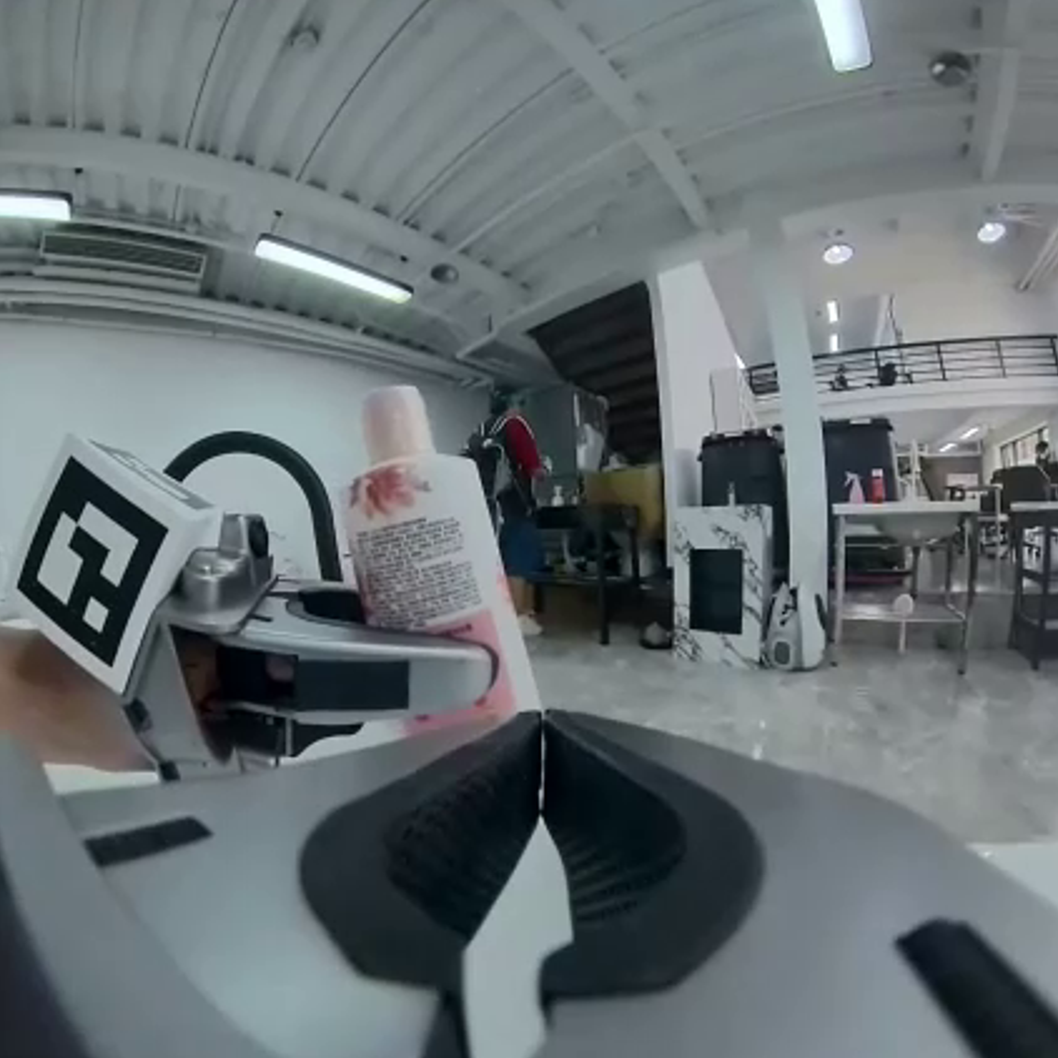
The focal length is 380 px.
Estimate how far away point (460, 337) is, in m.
3.931
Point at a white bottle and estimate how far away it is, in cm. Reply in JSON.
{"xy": [422, 540], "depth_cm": 15.2}
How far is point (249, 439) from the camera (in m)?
0.358
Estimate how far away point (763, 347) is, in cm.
653.4
